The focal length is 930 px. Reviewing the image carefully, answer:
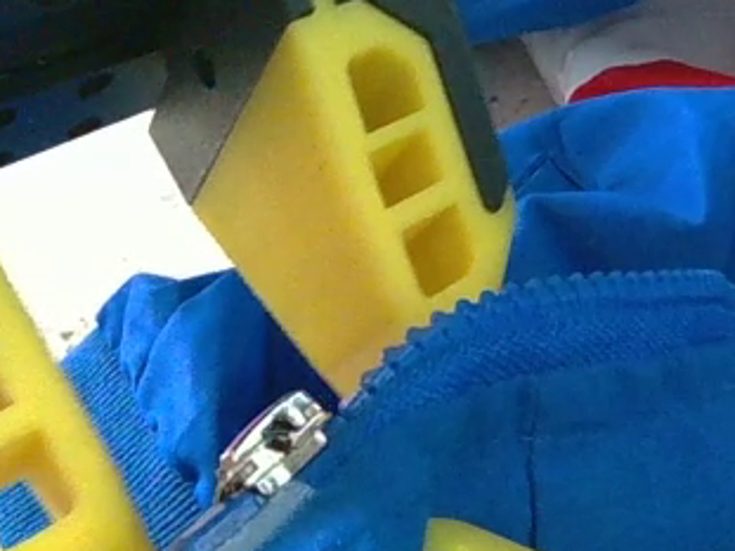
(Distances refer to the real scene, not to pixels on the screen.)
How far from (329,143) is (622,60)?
0.215 meters

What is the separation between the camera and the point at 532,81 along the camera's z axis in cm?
34.2

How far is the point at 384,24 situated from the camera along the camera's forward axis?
0.393 ft

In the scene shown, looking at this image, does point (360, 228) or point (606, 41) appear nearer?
point (360, 228)

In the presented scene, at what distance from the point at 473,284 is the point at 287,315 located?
3.5 centimetres

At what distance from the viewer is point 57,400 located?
9.6cm

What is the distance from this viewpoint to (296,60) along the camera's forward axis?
0.115 meters

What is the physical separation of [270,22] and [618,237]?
131 millimetres

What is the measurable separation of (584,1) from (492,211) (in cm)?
18.3

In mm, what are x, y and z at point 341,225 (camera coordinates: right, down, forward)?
(-3, -7, 122)

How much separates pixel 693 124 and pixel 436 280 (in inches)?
5.56

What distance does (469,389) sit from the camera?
3.65 inches

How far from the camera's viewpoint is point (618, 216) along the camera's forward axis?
225 mm

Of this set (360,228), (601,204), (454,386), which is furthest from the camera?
(601,204)

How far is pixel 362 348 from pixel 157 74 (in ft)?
0.191

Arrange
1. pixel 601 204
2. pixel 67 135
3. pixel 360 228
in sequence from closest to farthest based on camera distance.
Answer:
pixel 360 228, pixel 67 135, pixel 601 204

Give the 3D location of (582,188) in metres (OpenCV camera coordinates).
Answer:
(0.059, -0.024, 0.250)

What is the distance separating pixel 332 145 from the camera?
0.117 meters

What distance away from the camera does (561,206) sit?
229mm

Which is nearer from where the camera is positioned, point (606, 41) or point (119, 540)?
point (119, 540)

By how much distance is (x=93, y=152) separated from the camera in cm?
32.5

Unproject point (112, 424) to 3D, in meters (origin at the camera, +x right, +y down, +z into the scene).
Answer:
(-0.061, 0.035, 0.225)
